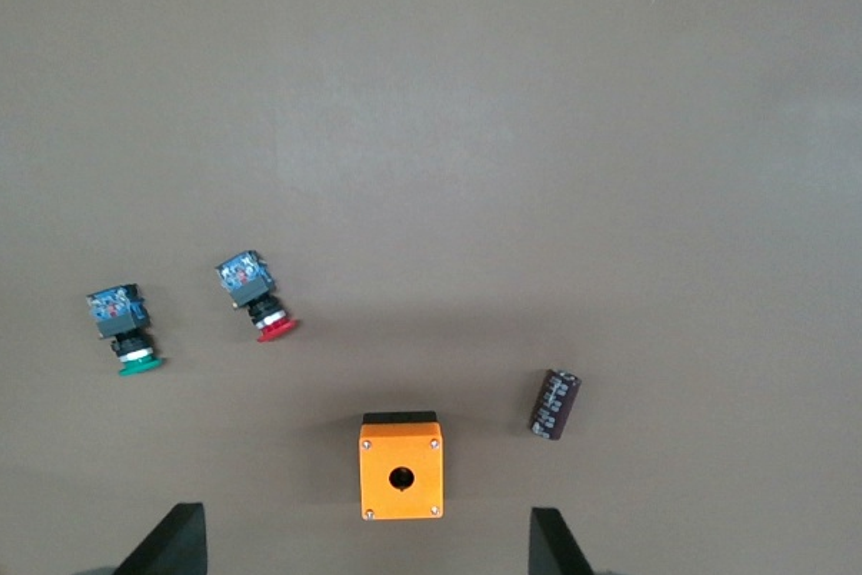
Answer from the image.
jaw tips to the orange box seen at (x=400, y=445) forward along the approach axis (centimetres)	30.6
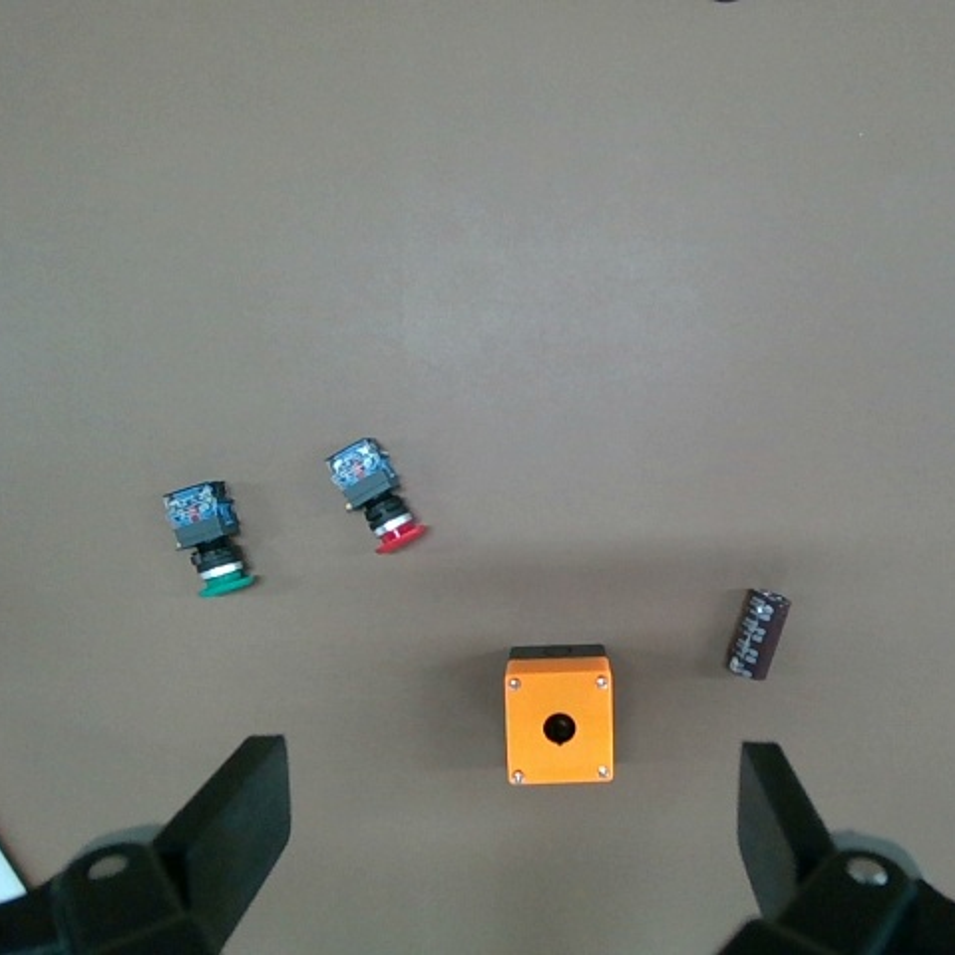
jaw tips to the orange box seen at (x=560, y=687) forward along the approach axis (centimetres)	34.0
